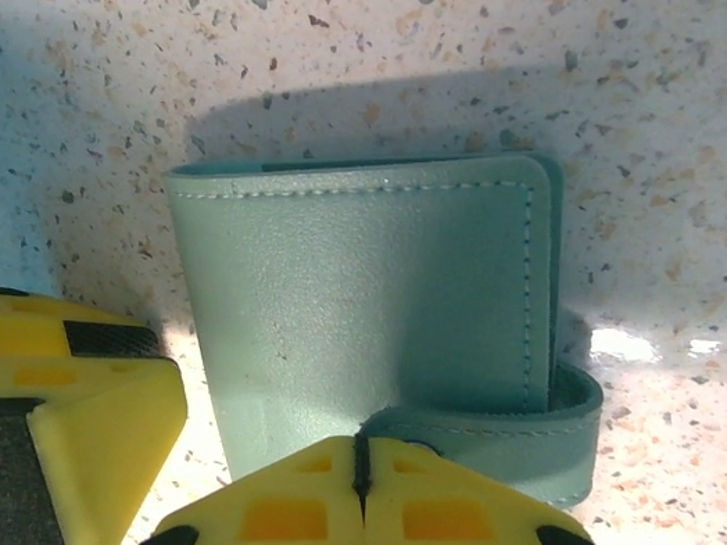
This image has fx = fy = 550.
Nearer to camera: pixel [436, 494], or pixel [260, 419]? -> pixel [436, 494]
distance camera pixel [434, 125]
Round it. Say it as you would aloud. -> ten centimetres
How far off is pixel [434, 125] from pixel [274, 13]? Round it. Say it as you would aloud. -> four centimetres
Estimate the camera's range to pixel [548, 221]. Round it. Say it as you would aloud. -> eight centimetres
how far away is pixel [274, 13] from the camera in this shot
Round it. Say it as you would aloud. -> ten centimetres
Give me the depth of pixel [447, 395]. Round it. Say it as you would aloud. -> ten centimetres
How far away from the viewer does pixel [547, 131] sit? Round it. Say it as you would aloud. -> nine centimetres
